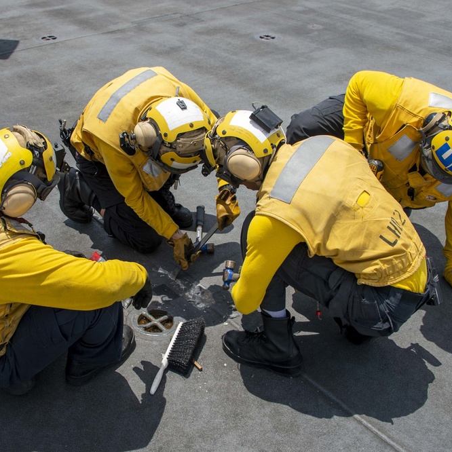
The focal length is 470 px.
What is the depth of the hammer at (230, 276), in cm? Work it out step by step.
Edge pixels: (230, 260), (228, 289)
Physical size across the view ≈ 17.9 cm
Apparent size = √((230 - 228)² + (289 - 260)²) = 29 px
Distance = focal length × physical size / apparent size = 470 × 17.9 / 29 = 290.1 cm
